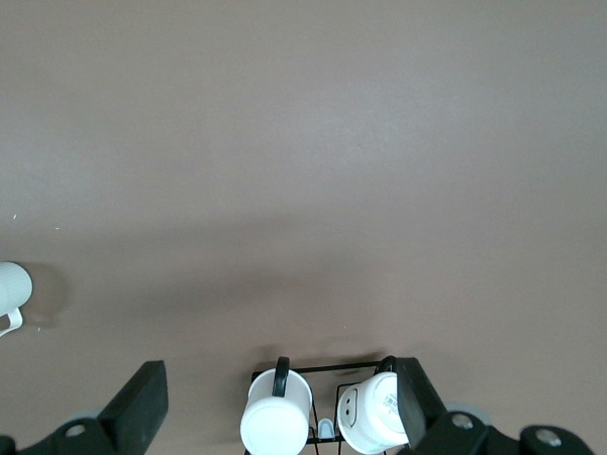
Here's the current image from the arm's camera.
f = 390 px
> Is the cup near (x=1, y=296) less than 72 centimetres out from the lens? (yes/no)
yes
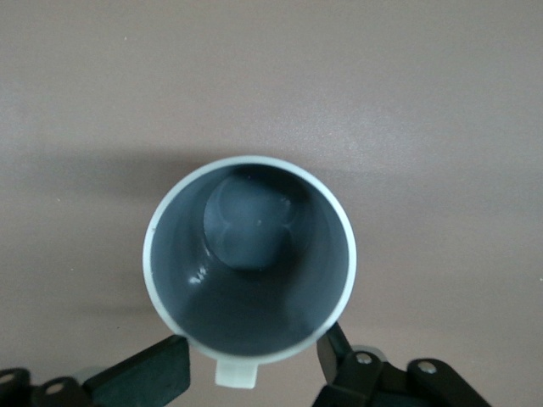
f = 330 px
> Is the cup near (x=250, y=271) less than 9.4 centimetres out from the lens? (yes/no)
no
